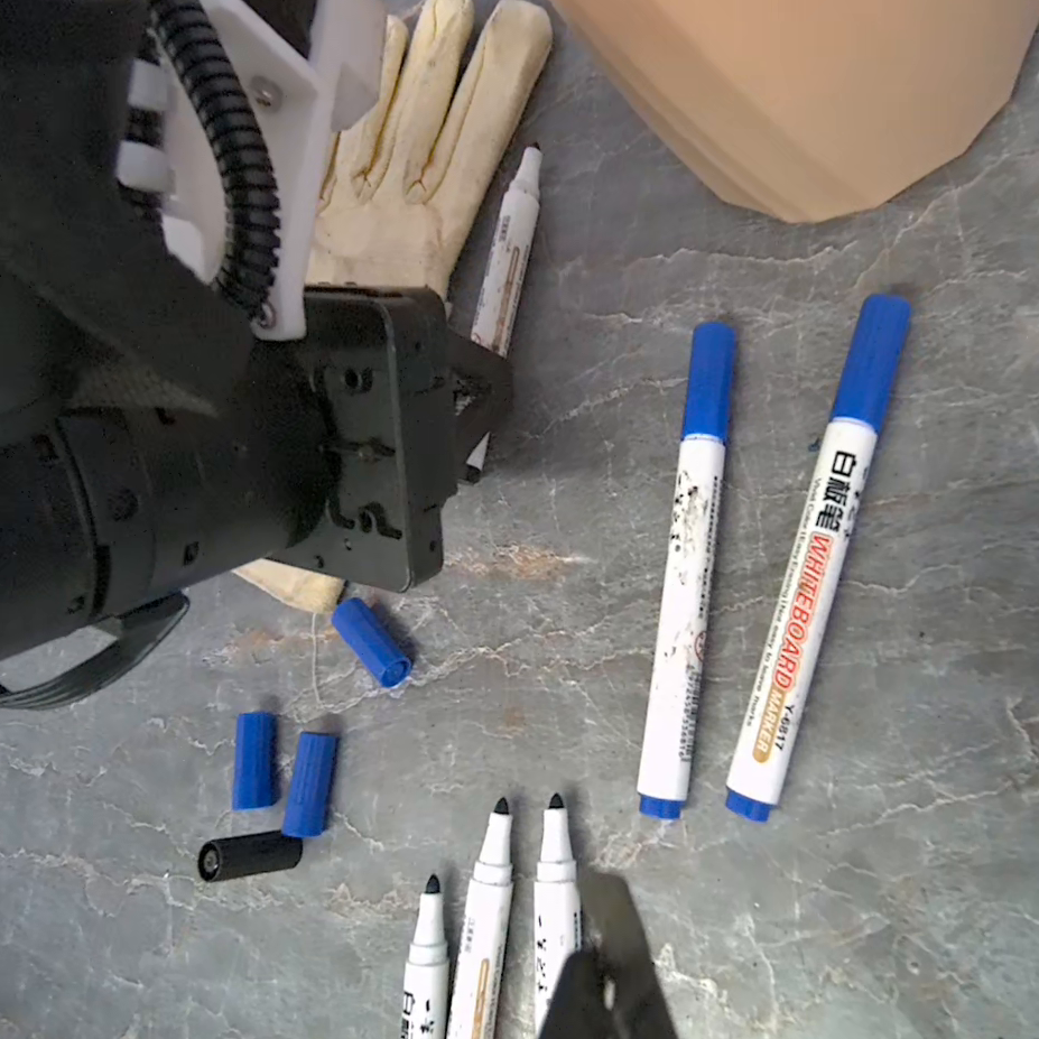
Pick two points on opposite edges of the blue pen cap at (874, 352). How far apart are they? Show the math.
Real span ≈ 3.3 cm
Edge pixels: (857, 419), (890, 295)
Apparent span = √((890 − 857)² + (419 − 295)²) = 128 px
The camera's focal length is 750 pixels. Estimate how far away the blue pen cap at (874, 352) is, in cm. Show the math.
Distance from the camera = focal length × real span / apparent span = 750 × 3.3 / 128 = 19.3 cm
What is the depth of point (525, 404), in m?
0.272
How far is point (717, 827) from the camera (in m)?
0.211
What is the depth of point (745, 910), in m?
0.204
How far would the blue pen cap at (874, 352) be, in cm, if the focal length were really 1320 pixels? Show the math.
Distance from the camera = focal length × real span / apparent span = 1320 × 3.3 / 128 = 34.0 cm
